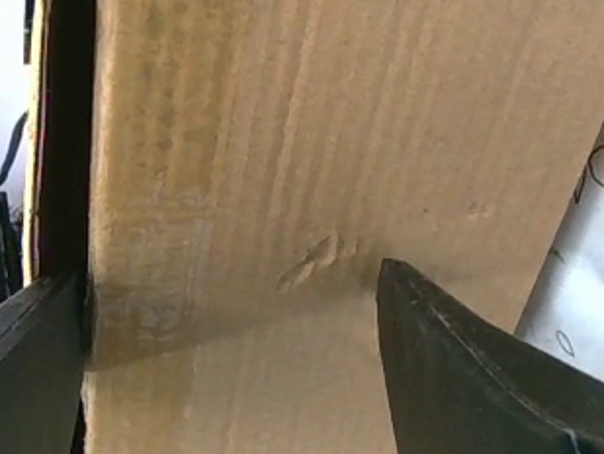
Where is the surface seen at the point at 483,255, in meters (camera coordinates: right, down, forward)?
(0.035, 0.005, 0.152)

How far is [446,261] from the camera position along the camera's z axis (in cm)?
15.0

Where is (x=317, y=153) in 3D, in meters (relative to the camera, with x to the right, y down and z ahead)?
(0.002, -0.012, 0.127)

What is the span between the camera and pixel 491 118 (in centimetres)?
13.5

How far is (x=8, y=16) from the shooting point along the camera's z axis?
0.672 m

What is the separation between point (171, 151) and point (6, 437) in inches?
1.88

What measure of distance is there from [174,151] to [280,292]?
0.036 meters

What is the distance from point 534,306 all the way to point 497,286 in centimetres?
2.5

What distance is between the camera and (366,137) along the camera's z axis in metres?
0.129

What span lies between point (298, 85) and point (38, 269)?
0.198ft

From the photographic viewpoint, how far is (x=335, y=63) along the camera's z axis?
0.119 meters

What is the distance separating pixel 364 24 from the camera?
0.384 feet

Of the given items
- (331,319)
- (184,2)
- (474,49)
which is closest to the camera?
(184,2)

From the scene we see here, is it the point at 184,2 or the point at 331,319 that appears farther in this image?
the point at 331,319

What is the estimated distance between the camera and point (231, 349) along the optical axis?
0.143 m

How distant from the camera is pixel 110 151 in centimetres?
11.4

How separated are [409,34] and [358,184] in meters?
0.027

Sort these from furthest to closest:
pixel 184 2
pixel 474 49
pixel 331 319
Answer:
pixel 331 319
pixel 474 49
pixel 184 2

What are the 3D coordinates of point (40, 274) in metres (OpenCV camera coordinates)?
(-0.048, 0.009, 0.139)

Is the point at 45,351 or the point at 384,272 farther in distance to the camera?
the point at 384,272

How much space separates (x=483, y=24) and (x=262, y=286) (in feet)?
0.190

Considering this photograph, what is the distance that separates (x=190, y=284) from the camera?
132mm
